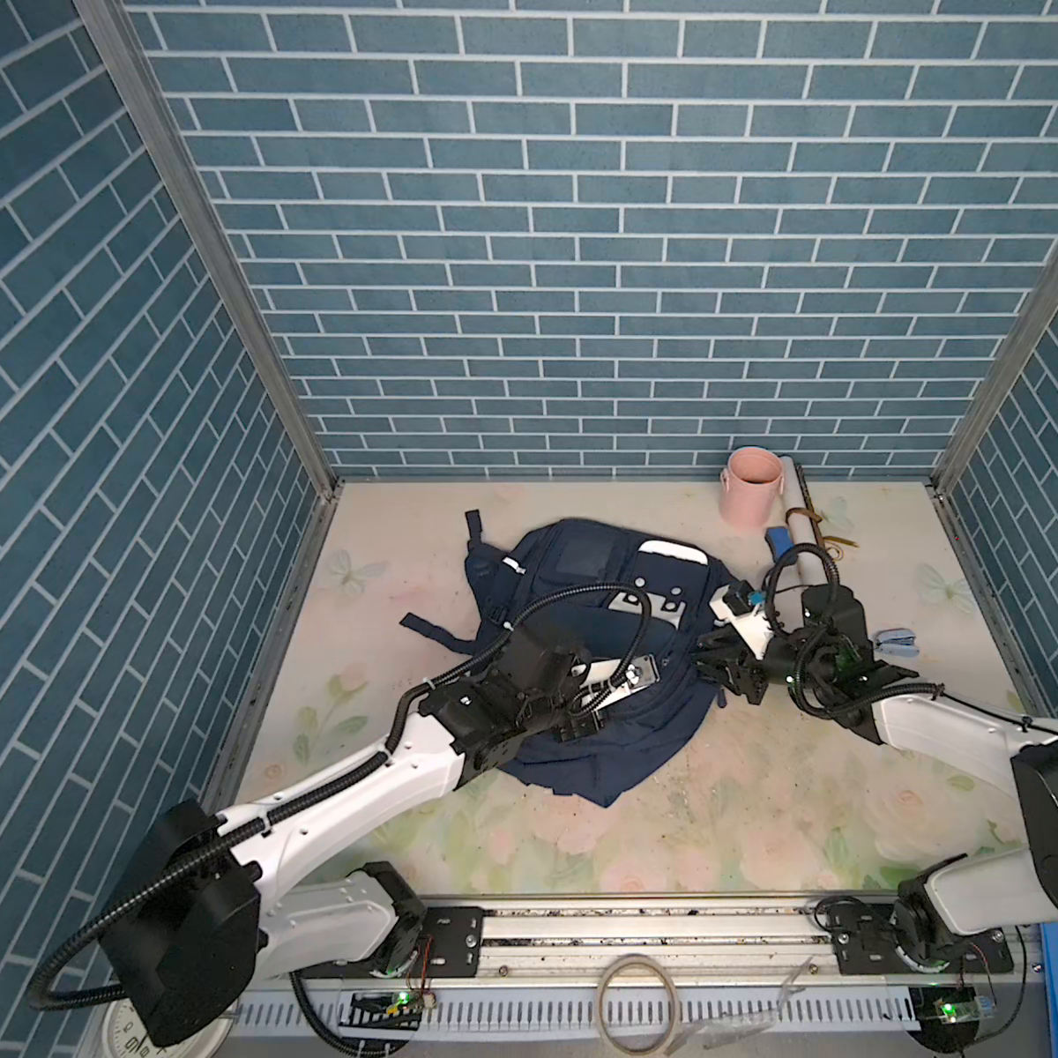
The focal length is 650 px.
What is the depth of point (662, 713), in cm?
82.8
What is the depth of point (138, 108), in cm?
76.6
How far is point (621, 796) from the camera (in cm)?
85.5
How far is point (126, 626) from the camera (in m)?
0.76
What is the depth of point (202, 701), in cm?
90.5
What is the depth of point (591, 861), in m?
0.81
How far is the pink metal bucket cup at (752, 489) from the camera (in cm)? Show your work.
Endpoints: (719, 489), (785, 489)
True size ≈ 11.1 cm
Size in pixels = 785 − 719 = 66 px
Depth = focal length × true size / size in pixels = 650 × 11.1 / 66 = 109.3 cm
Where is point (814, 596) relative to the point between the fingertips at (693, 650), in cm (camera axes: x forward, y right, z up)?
-12.9, 12.0, 8.3
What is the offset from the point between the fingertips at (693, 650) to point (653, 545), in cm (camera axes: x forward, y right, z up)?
21.6, -3.9, 13.7
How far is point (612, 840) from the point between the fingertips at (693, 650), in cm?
26.4
